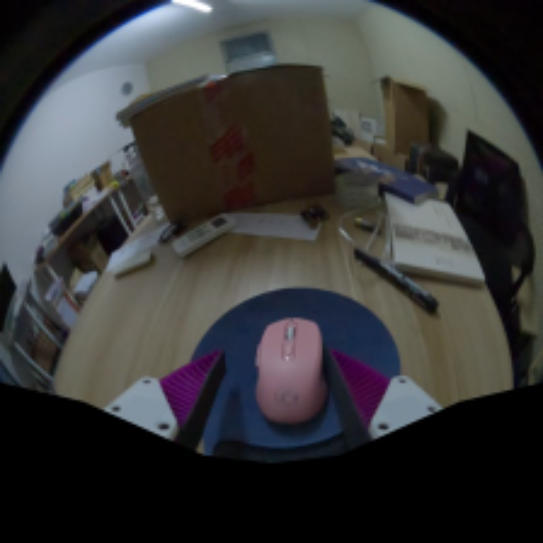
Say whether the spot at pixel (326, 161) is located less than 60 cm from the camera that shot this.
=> yes
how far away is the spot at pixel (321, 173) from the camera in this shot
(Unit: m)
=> 0.425 m
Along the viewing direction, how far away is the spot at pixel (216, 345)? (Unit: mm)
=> 233 mm
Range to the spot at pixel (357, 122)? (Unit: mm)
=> 2379 mm
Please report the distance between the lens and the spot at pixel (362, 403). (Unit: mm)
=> 81 mm
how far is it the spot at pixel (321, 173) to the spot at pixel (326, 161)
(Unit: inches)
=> 1.2 in
